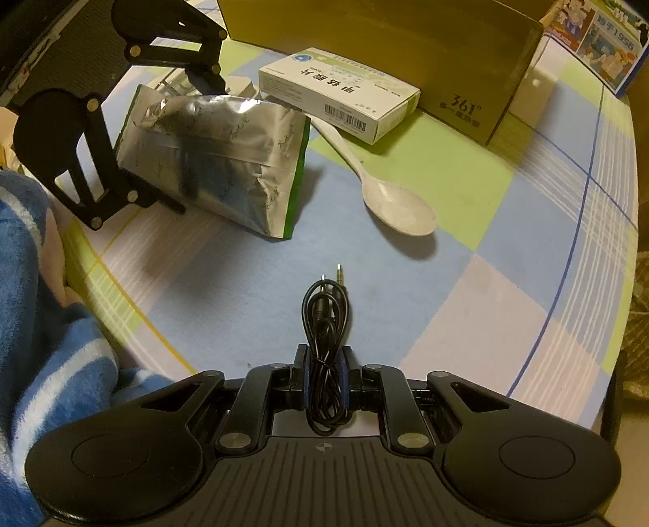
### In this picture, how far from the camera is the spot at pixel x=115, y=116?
Close to 25.7 cm.

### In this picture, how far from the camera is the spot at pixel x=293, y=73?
Close to 20.8 cm.

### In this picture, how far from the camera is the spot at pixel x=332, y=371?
Close to 14.1 cm.

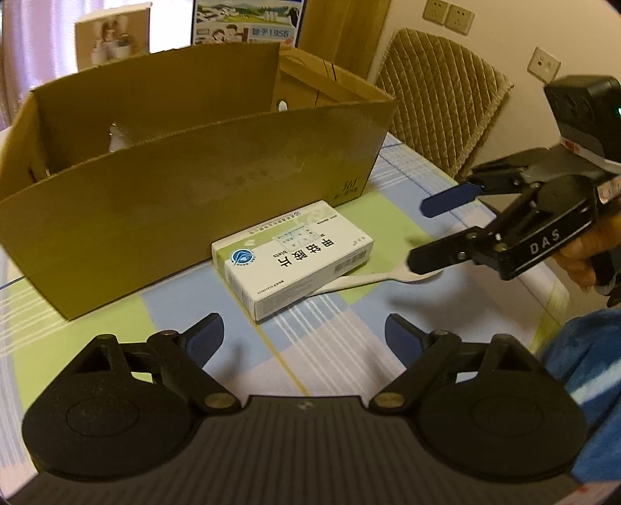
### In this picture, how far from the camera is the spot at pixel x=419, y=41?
Close to 67.4 cm.

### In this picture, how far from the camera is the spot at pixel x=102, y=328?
Close to 17.8 cm.

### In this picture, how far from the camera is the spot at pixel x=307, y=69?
Close to 31.2 cm.

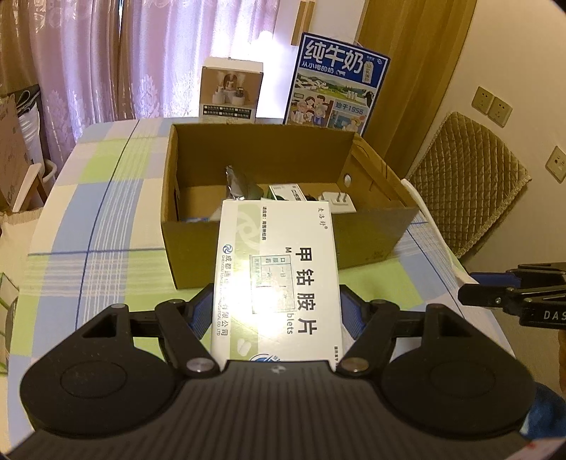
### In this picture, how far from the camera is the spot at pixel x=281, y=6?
Close to 101.2 cm.

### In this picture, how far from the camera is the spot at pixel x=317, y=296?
Close to 13.4 cm.

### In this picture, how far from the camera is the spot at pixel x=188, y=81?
Close to 125.0 cm.

